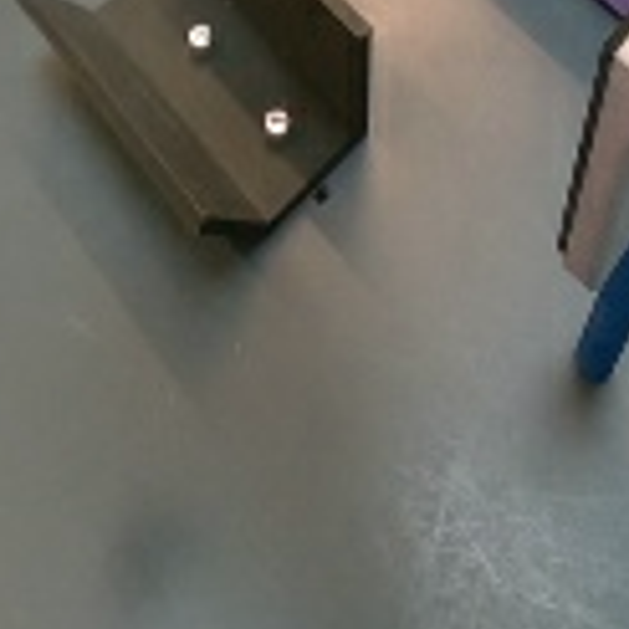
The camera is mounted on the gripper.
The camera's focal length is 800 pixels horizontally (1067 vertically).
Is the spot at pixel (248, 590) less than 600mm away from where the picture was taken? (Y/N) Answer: Y
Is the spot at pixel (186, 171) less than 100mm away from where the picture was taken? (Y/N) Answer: N
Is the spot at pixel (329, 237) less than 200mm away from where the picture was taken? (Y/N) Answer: N
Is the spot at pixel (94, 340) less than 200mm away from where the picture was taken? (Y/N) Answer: N
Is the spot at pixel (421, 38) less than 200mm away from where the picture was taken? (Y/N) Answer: N
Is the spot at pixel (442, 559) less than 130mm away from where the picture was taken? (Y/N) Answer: N
